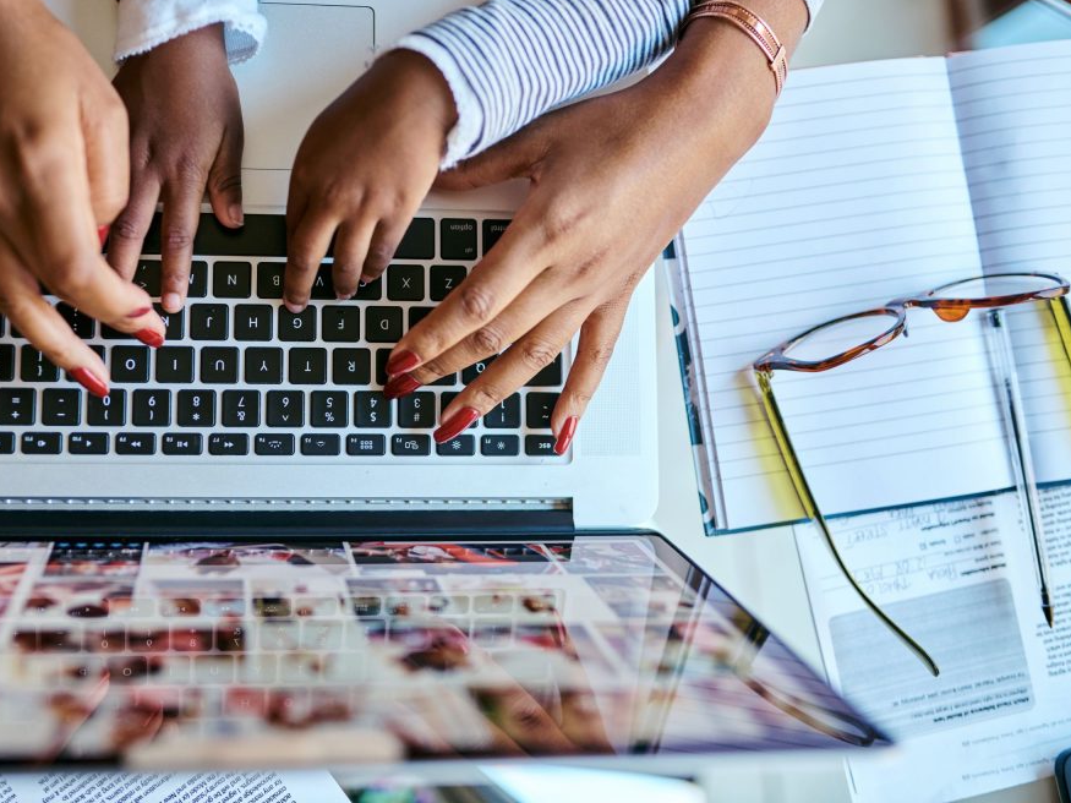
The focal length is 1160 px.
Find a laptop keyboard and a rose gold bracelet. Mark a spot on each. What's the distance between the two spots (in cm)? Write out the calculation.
Laptop keyboard: pixel (240, 364), depth ~ 49.4 cm
Rose gold bracelet: pixel (748, 29), depth ~ 48.6 cm
Difference across the image ~ 25.6 cm
Depth difference = 49.4 - 48.6 = 0.8 cm
Straight-line distance = sqrt(difference across the image**2 + depth difference**2) = sqrt(25.6**2 + 0.8**2) = 25.6 cm
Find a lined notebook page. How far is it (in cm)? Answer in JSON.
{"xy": [828, 262], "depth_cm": 57.2}
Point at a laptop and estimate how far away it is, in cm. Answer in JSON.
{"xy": [216, 351], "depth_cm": 49.3}
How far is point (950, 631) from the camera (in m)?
0.581
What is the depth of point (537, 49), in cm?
46.2
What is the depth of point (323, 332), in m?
0.497
